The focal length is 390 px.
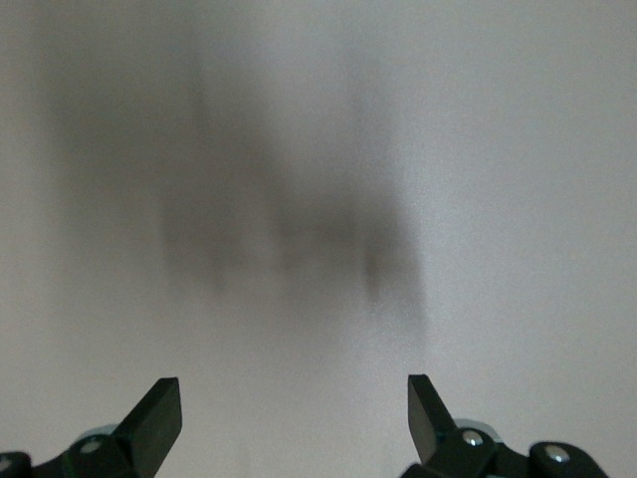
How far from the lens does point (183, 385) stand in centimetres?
25.6

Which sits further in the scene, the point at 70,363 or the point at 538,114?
the point at 70,363

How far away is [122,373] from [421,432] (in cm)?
21.3

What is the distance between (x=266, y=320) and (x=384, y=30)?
190 millimetres

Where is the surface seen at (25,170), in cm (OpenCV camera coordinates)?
(-19.3, -4.6, 24.9)

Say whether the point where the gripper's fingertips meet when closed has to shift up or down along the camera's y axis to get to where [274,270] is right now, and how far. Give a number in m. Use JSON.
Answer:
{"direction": "up", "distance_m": 0.041}

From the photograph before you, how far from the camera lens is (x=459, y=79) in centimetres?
22.4

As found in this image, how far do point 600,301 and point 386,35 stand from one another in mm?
204

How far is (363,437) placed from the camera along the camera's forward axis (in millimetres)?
250

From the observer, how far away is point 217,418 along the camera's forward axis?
25.6 cm

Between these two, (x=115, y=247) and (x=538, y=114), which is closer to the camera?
(x=538, y=114)

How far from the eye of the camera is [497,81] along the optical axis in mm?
222

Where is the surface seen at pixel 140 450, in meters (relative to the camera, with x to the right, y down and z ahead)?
(-0.055, 0.064, 0.116)

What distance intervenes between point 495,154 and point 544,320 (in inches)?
4.14

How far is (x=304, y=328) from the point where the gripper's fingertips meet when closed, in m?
0.082

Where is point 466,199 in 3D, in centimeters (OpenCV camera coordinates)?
(8.7, -2.5, 23.0)

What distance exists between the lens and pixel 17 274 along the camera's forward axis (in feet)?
0.842

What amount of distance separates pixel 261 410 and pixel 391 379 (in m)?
0.088

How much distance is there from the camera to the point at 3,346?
26.3 cm

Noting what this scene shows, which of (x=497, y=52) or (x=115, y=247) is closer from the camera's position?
(x=497, y=52)

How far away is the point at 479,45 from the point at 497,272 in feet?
0.439

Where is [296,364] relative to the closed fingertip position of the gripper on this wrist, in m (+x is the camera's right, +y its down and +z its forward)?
(-0.005, 0.021, 0.085)

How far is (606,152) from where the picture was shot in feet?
0.726

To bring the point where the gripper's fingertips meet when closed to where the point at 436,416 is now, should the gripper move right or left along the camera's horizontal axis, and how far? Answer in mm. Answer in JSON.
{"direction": "right", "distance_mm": 46}

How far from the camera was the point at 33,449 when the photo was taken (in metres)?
0.270
